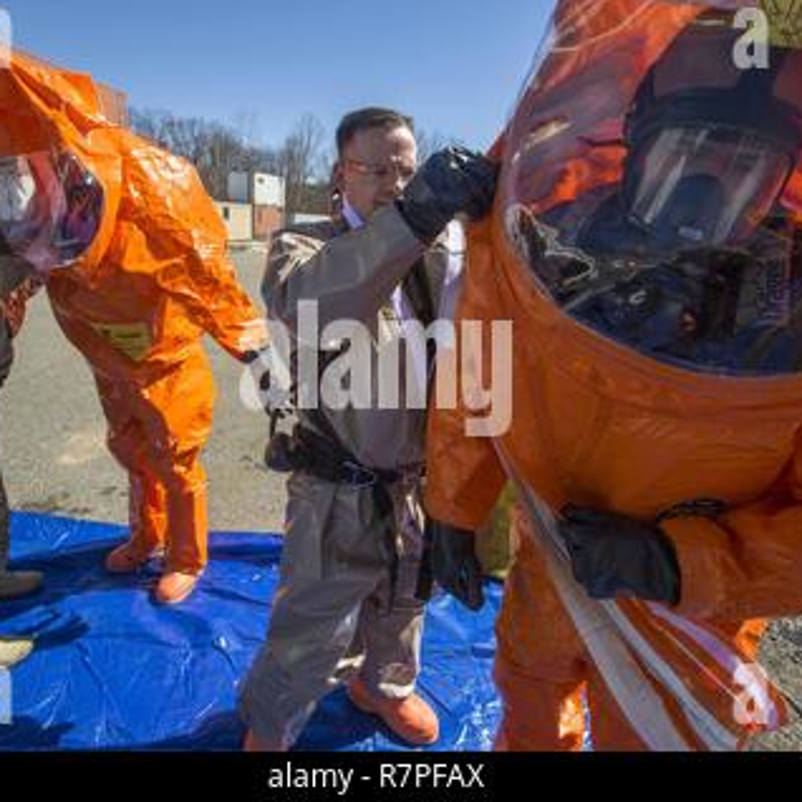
<question>At what distance from the camera does the orange rubber boot @ (399, 714) appear in centimeters?</question>
<answer>About 195 centimetres</answer>
